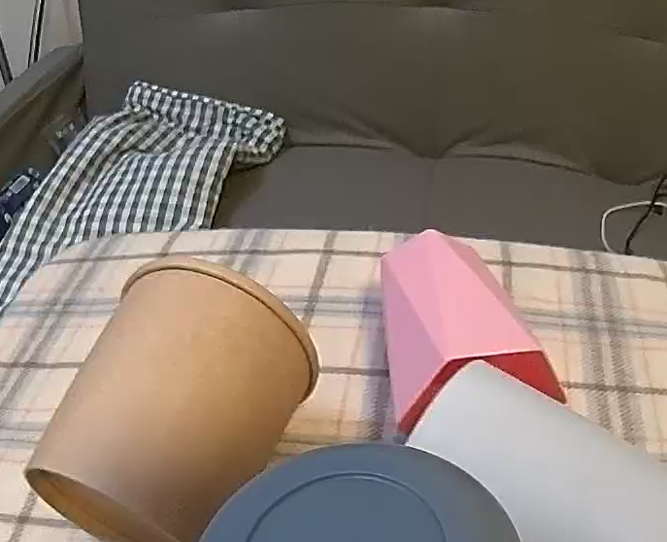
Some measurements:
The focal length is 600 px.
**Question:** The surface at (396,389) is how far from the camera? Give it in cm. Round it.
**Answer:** 22 centimetres

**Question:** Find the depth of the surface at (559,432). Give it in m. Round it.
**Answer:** 0.17 metres

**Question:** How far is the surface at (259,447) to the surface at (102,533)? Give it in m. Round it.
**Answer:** 0.08 metres

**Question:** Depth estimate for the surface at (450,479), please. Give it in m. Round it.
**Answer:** 0.11 metres

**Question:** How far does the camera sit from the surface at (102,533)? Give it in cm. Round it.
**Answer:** 20 centimetres

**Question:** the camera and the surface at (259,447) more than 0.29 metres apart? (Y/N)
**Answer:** N

